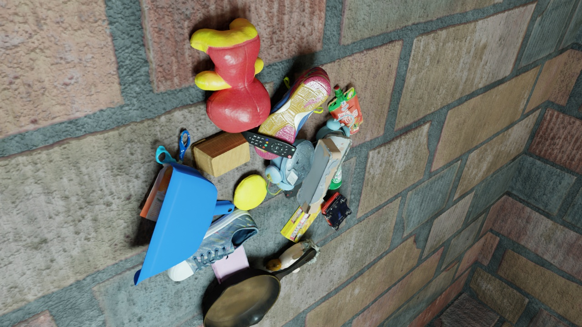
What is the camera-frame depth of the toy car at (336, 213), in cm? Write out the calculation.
Edge pixels: (346, 198), (327, 222)
Actual size parallel to the image plane ~ 9.4 cm
Size in the image = sqrt((346 - 327)**2 + (222 - 198)**2) = 31 px
Focal length ~ 420 px
Distance = focal length * actual size / size in the image = 420 * 9.4 / 31 = 127.4 cm
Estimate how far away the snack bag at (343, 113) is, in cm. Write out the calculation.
Edge pixels: (338, 86), (351, 134)
Actual size parallel to the image plane ~ 13.2 cm
Size in the image = sqrt((351 - 338)**2 + (134 - 86)**2) = 50 px
Distance = focal length * actual size / size in the image = 420 * 13.2 / 50 = 110.9 cm
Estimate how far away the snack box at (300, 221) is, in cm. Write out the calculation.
Edge pixels: (319, 204), (292, 241)
Actual size parallel to the image plane ~ 13.4 cm
Size in the image = sqrt((319 - 292)**2 + (241 - 204)**2) = 46 px
Distance = focal length * actual size / size in the image = 420 * 13.4 / 46 = 122.3 cm
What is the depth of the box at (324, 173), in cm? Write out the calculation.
Edge pixels: (341, 134), (304, 211)
Actual size parallel to the image plane ~ 22.0 cm
Size in the image = sqrt((341 - 304)**2 + (211 - 134)**2) = 85 px
Distance = focal length * actual size / size in the image = 420 * 22.0 / 85 = 108.7 cm
